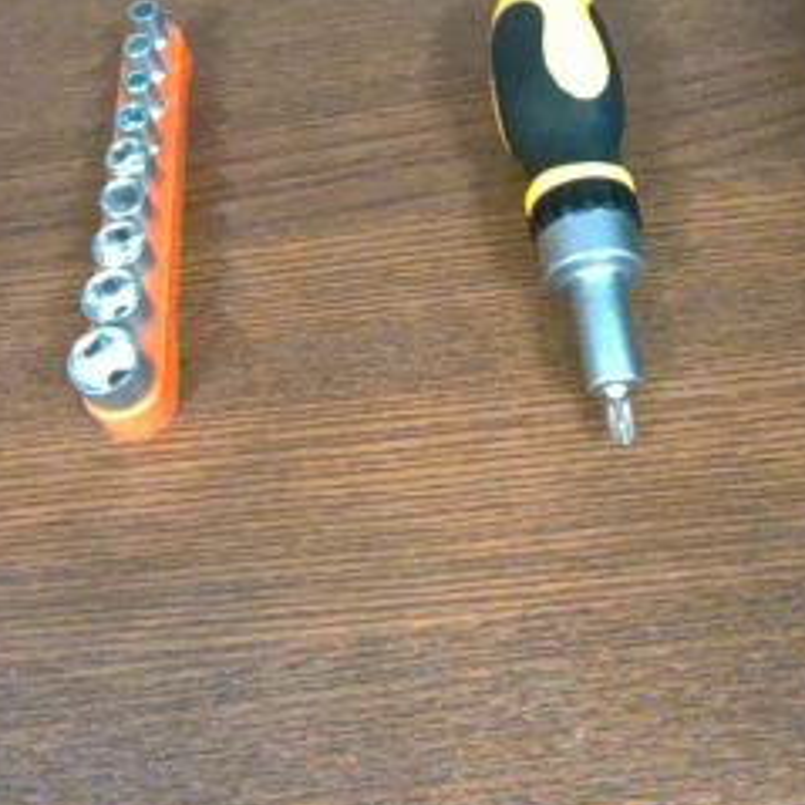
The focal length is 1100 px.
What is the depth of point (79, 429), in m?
0.244
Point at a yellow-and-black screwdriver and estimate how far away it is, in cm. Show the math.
Position in the image: (554, 62)
Edges: (529, 219), (634, 193)
Apparent size = √((634 − 529)² + (219 − 193)²) = 108 px
Actual size ≈ 2.3 cm
Distance from the camera = focal length × actual size ÷ apparent size = 1100 × 2.3 ÷ 108 = 23.4 cm
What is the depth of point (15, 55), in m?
0.316
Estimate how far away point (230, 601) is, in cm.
21.7
